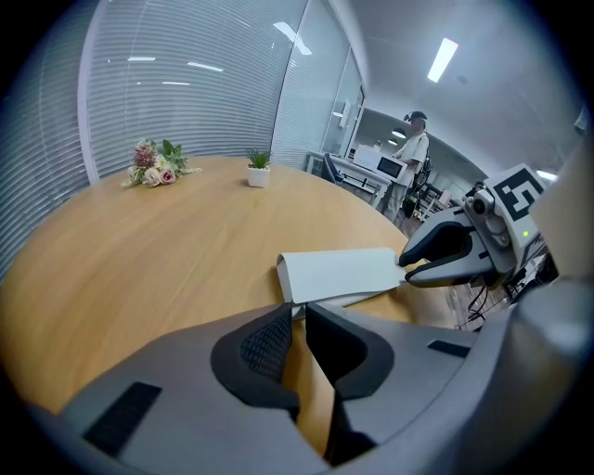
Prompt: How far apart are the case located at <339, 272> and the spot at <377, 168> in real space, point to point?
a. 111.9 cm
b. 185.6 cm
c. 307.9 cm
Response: b

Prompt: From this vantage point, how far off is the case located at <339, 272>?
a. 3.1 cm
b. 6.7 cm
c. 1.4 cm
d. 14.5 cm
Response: d

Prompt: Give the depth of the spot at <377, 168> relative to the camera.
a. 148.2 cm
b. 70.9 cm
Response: a

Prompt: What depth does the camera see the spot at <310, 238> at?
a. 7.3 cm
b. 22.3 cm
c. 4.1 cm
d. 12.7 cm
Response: b

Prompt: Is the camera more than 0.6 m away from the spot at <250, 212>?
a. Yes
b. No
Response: b

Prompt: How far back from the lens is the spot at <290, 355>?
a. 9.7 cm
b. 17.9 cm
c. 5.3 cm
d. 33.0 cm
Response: a

